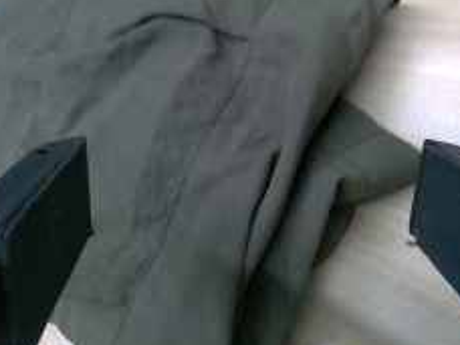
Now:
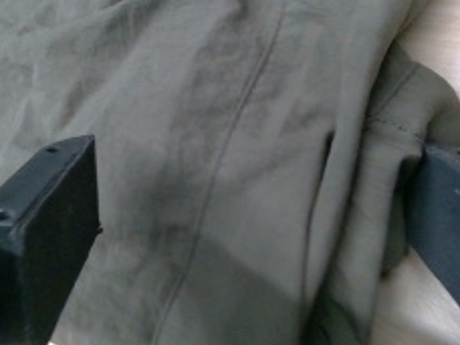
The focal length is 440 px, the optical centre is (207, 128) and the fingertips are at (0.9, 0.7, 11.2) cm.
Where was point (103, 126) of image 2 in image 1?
[100, 135]
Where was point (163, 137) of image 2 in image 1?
[148, 147]
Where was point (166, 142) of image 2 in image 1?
[149, 151]
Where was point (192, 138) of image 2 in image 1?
[170, 149]
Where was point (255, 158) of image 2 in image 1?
[217, 167]
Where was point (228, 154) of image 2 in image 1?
[197, 163]
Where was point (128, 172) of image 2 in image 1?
[117, 173]
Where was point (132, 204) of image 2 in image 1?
[119, 198]
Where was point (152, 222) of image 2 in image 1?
[134, 213]
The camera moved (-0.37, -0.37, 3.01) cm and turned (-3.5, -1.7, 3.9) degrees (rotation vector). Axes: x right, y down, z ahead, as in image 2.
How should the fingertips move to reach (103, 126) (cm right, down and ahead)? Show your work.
Same point in image 1: (100, 135)
Lens distortion: small
Corrected for the turn = (100, 135) rotated by (3.5, 1.7, -3.9) degrees = (113, 115)
Parallax in y = 115 − 126 = -11 px
Pixels from centre = 115 − 128 = -13 px
Depth = (focal length × move down − pixels from centre × move ahead) / parallax = (440 × (-0.37) − (-13) × 3.01) / (-11) = (-162.8 − (-39.13)) / (-11) = -123.67 / (-11) = 11.2 cm
Right of the camera = (x − centre x) × depth / focal length = (103 − 207) × 11.2 / 440 = -2.6 cm
Down from the camera = (y − centre y) × depth / focal length = (126 − 128) × 11.2 / 440 = -0.1 cm
Offset = (right, down, depth) − fingertips = (-2.6, -0.1, 11.2) − (0.9, 0.7, 11.2) = (-3.5, -0.8, 0.0) cm
Would the fingertips close on that exact spot? maybe
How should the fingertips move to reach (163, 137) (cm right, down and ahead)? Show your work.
Same point in image 1: (148, 147)
Lens distortion: small
Corrected for the turn = (148, 147) rotated by (3.5, 1.7, -3.9) degrees = (162, 124)
Parallax in y = 124 − 137 = -13 px
Pixels from centre = 124 − 128 = -4 px
Depth = (focal length × move down − pixels from centre × move ahead) / parallax = (440 × (-0.37) − (-4) × 3.01) / (-13) = (-162.8 − (-12.04)) / (-13) = -150.76 / (-13) = 11.6 cm
Right of the camera = (x − centre x) × depth / focal length = (163 − 207) × 11.6 / 440 = -1.2 cm
Down from the camera = (y − centre y) × depth / focal length = (137 − 128) × 11.6 / 440 = 0.2 cm
Offset = (right, down, depth) − fingertips = (-1.2, 0.2, 11.6) − (0.9, 0.7, 11.2) = (-2.1, -0.5, 0.4) cm
Would the fingertips close on that exact spot? maybe
